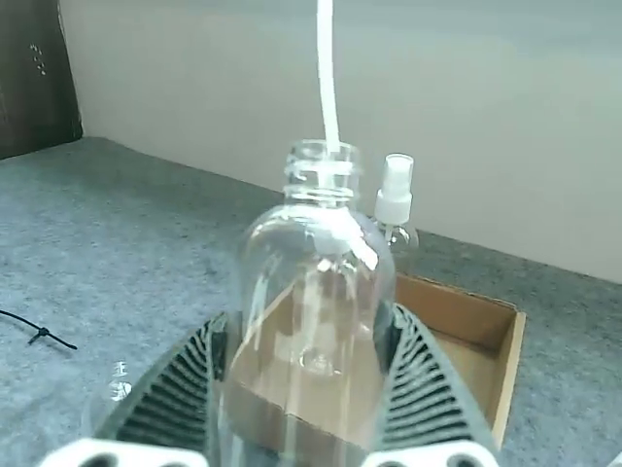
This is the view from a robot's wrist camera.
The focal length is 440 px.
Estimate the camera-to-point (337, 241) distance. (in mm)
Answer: about 125mm
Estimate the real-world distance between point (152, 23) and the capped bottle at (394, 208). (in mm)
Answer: about 474mm
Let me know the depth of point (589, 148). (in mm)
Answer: about 396mm
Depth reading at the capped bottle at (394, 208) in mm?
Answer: about 277mm
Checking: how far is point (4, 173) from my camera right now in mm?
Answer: about 577mm
